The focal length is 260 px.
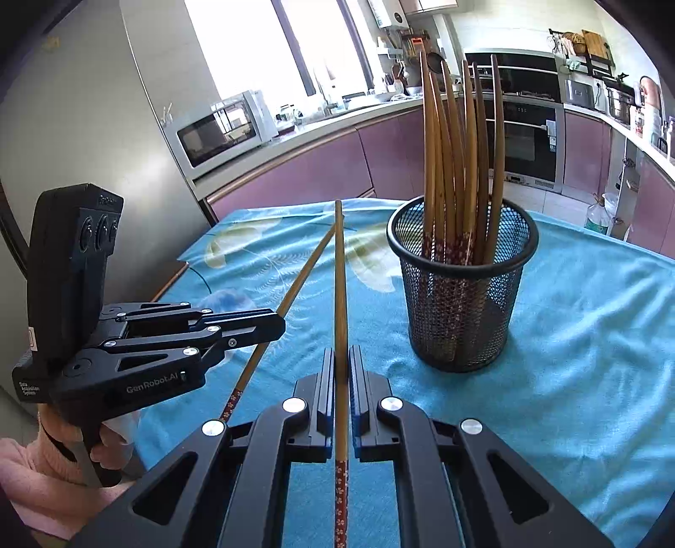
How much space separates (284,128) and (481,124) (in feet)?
4.050

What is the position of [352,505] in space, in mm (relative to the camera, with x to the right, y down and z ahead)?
(9, 131, 119)

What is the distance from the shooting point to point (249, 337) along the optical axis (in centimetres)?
14.3

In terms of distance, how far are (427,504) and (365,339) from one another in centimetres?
17.2

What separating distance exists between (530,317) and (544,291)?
0.038m

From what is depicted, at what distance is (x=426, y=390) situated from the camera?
6.46 inches

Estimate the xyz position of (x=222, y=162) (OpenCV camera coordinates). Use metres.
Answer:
(-0.444, -0.490, 0.825)

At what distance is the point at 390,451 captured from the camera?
0.065 meters

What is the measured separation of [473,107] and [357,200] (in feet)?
0.880

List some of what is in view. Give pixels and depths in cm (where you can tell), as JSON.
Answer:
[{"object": "microwave", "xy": [220, 131], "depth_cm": 75.5}, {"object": "black mesh holder", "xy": [462, 304]}]

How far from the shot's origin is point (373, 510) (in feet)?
0.372

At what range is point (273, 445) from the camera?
0.199 feet

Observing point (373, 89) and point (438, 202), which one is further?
point (373, 89)

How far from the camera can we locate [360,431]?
71mm

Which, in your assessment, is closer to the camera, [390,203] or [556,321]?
[556,321]

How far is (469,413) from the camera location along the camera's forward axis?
14.0 cm

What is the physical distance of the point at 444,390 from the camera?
15.9 cm

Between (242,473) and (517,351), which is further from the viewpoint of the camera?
(517,351)
